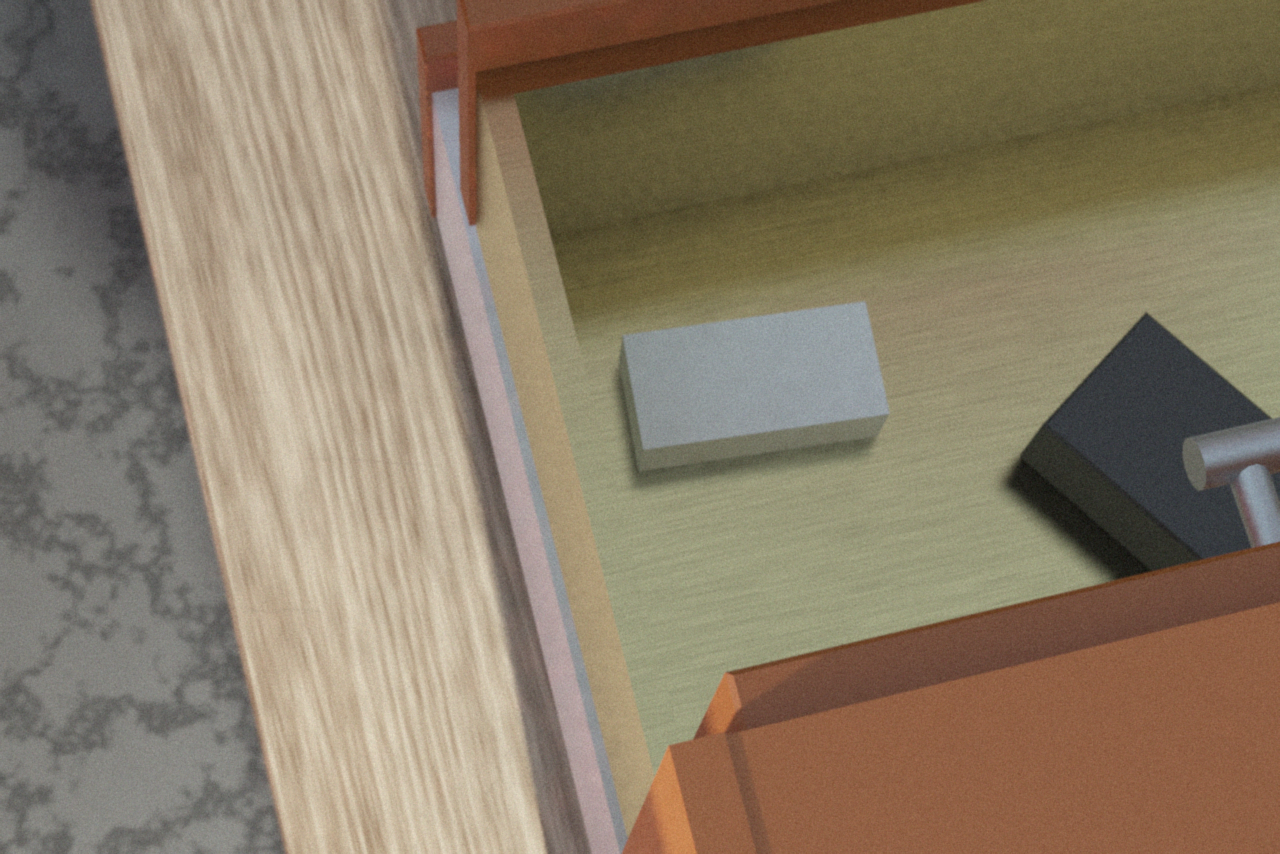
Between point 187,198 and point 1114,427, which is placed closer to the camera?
point 1114,427

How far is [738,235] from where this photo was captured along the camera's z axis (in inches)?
26.62

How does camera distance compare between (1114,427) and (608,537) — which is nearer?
(608,537)

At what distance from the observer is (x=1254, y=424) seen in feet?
1.50

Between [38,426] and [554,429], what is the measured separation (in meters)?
1.22

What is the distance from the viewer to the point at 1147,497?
62.7cm

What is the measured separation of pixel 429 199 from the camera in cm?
80.8

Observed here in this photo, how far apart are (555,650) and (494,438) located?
0.09 m

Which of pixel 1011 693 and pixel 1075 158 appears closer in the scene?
pixel 1011 693

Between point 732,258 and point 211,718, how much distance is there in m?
1.07

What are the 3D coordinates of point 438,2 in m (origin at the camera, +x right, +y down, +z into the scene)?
(-0.075, -0.158, 0.856)

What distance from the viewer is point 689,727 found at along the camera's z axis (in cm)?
62.9

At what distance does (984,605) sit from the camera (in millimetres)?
646

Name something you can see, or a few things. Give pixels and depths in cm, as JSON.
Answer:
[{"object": "block", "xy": [1140, 449], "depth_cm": 63.2}]

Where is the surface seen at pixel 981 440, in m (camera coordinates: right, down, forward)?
(0.098, 0.004, 0.661)

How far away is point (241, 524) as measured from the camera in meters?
0.79

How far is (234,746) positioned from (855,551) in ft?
3.55

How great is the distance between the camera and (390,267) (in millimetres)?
822
